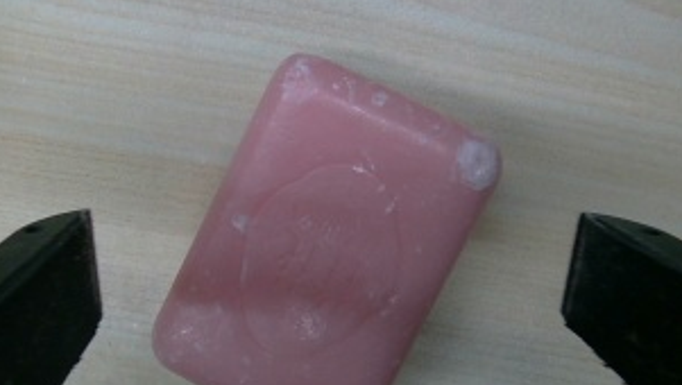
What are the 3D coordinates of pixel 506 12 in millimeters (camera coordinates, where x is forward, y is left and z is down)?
(131, -42, -46)

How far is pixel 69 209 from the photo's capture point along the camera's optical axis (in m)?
0.131

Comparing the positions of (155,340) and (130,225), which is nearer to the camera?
(155,340)

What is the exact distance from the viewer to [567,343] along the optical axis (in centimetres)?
13.4

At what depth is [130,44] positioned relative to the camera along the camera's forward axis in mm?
130

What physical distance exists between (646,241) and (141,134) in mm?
116

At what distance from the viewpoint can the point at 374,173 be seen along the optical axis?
0.101 metres

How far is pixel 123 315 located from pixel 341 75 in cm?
9.0

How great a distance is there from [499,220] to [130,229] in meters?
0.099

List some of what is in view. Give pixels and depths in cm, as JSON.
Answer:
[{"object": "pink soap", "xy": [327, 254], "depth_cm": 10.1}]

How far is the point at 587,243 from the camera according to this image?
0.299ft

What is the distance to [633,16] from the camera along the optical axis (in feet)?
0.432

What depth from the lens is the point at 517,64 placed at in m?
0.132

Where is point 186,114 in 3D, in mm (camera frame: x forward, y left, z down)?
(131, 42, -21)

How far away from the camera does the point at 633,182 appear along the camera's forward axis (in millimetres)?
133

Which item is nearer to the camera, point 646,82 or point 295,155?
point 295,155

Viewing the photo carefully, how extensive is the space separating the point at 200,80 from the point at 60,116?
0.042m
